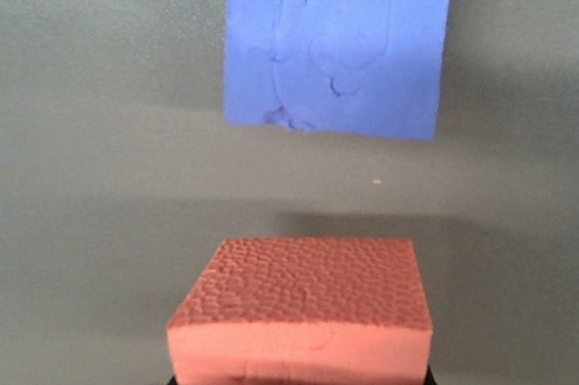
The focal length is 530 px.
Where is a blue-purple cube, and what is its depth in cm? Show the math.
Pixel: (341, 24)
Opposite edges: (226, 17), (445, 33)
Span in pixels = √((445 − 226)² + (33 − 17)²) = 220 px
Actual span ≈ 6.1 cm
Distance = focal length × actual span ÷ span in pixels = 530 × 6.1 ÷ 220 = 14.7 cm
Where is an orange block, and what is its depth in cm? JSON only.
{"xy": [299, 352], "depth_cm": 11.7}
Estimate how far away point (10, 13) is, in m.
0.205
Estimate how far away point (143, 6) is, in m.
0.203
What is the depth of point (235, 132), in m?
0.215
